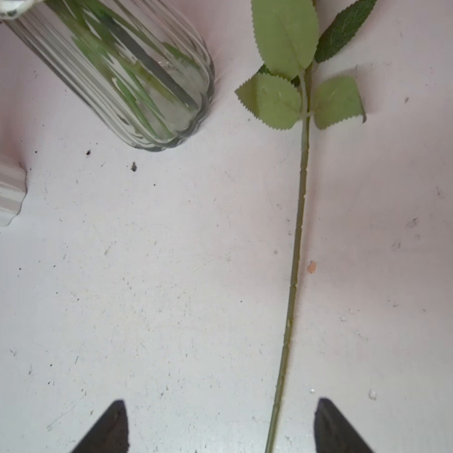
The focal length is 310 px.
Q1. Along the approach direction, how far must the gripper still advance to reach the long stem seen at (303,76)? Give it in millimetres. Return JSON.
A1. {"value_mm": 160}

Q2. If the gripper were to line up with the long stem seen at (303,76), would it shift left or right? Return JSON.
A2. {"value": "right"}

